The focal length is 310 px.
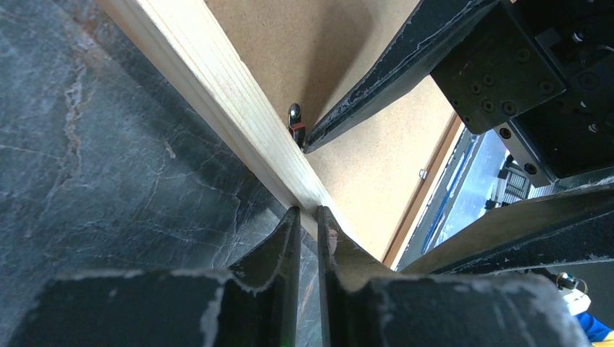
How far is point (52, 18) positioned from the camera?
2.78 inches

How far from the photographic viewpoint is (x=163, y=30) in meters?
0.07

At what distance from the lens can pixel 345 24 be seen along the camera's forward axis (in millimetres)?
143

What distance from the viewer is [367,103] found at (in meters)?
0.12

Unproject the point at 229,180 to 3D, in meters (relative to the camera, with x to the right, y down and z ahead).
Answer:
(-0.033, 0.002, 0.126)

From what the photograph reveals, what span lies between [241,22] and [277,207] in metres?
0.09

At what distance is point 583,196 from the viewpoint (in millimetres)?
101

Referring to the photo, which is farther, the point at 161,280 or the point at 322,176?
the point at 322,176

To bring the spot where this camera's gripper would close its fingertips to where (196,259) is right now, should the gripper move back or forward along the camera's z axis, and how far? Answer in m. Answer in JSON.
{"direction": "back", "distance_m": 0.025}

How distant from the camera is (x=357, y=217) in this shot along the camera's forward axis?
0.21 metres

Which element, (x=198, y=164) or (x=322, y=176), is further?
(x=322, y=176)

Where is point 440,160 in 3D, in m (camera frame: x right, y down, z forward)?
(0.125, -0.014, 0.304)

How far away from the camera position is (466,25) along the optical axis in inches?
4.04

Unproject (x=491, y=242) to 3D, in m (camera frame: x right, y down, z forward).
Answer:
(0.063, 0.024, 0.110)

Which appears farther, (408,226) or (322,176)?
(408,226)

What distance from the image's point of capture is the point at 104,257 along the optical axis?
9.5 cm

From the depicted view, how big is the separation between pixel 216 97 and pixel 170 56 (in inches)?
0.59

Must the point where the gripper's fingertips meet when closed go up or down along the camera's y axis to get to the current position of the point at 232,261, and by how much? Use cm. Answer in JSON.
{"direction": "down", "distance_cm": 2.0}

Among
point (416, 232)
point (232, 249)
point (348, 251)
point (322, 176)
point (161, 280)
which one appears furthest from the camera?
point (416, 232)

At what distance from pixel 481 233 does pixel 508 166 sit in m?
0.94

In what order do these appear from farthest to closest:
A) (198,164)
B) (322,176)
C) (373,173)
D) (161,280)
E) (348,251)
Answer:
(373,173) > (322,176) > (198,164) > (348,251) > (161,280)

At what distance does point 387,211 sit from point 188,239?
167mm

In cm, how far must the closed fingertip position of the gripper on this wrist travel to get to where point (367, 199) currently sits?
7.4

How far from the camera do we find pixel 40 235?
3.18 inches

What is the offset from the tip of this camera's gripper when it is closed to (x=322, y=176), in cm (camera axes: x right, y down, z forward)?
(0.7, -1.8, 1.3)

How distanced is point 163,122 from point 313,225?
83mm

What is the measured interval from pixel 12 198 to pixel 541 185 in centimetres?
18.9
